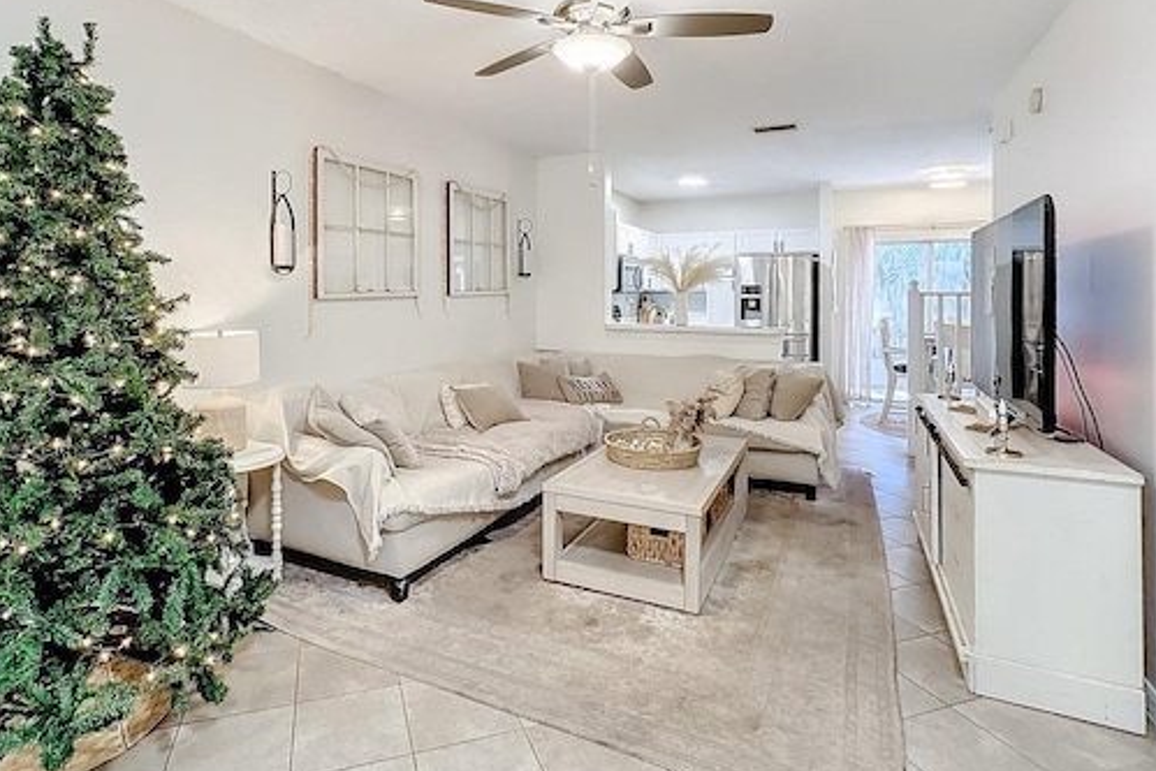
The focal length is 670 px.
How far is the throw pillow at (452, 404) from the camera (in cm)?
421.5
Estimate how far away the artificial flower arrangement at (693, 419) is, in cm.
333.8
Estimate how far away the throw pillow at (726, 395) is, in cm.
453.9
